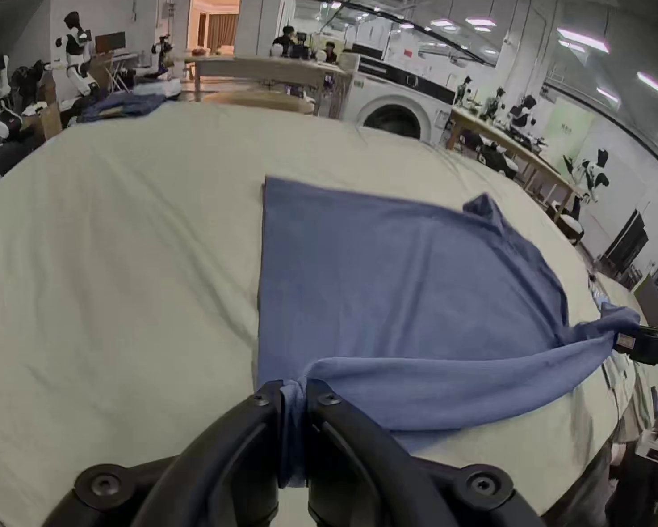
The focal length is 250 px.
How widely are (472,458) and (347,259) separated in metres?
0.267

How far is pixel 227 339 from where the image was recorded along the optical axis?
0.213 meters

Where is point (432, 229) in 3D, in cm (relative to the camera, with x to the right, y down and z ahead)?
(18.1, -5.9, 42.3)

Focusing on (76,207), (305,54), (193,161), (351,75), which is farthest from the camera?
(305,54)

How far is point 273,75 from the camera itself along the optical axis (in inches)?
43.85

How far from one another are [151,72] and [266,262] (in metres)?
3.740

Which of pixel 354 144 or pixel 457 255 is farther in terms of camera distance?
pixel 354 144

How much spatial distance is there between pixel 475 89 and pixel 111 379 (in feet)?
24.985

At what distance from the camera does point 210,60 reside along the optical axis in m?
0.956

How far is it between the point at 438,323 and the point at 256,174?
37.4 centimetres

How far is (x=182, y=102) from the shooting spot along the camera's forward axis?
2.362 feet

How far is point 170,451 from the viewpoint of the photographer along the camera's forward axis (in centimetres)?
13.4

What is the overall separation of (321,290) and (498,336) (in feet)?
0.873

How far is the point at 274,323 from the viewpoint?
0.236 meters

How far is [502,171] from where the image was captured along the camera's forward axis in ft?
11.617

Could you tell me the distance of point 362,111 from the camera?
1206mm

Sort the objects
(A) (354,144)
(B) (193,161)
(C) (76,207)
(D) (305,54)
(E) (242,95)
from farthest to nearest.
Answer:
(D) (305,54) → (E) (242,95) → (A) (354,144) → (B) (193,161) → (C) (76,207)

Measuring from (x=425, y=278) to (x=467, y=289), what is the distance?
79mm

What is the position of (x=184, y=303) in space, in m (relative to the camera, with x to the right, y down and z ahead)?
(-0.142, 0.040, 0.222)

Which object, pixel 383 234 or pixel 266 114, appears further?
pixel 266 114

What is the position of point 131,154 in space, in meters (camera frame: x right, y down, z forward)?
(-0.399, -0.235, 0.386)

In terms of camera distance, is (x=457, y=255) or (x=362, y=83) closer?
(x=457, y=255)

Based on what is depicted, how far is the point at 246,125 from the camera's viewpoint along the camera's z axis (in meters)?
0.609
